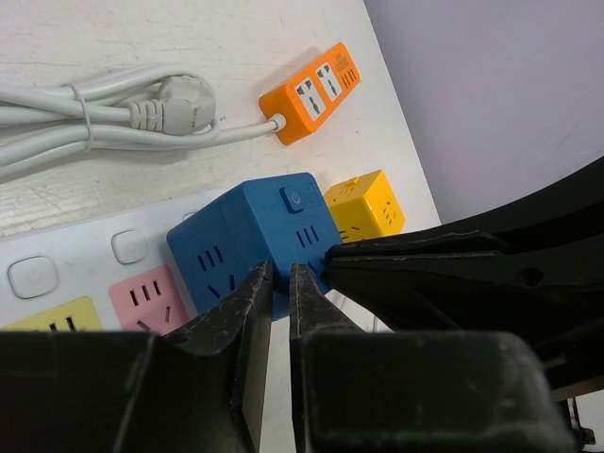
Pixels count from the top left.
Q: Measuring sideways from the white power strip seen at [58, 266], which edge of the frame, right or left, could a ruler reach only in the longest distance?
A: right
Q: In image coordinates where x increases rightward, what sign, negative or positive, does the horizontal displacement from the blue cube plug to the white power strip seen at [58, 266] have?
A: negative
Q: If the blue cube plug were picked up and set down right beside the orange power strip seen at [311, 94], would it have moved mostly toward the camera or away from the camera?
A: away from the camera
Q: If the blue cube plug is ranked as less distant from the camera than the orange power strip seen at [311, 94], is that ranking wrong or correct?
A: correct
